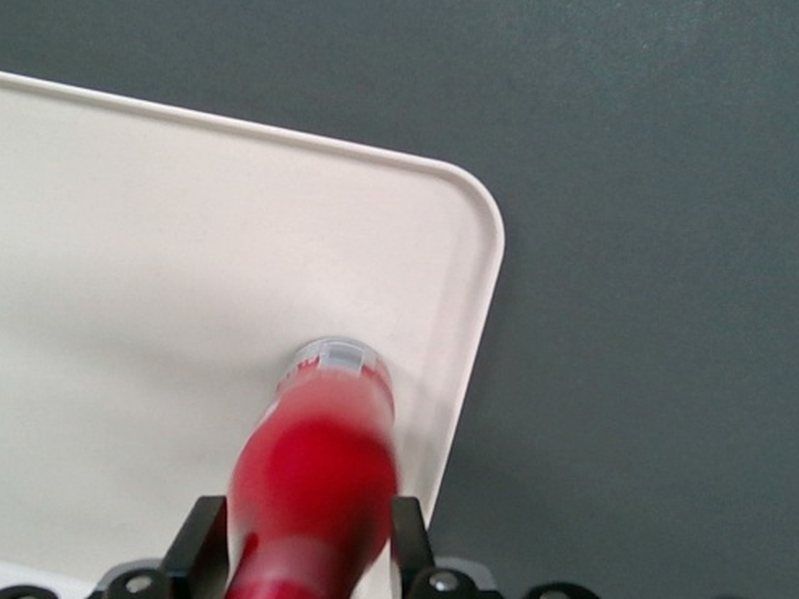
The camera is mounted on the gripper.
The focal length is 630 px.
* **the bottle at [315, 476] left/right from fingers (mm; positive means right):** 5
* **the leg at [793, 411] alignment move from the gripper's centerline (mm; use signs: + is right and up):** Not in frame
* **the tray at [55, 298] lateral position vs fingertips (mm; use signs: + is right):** -120
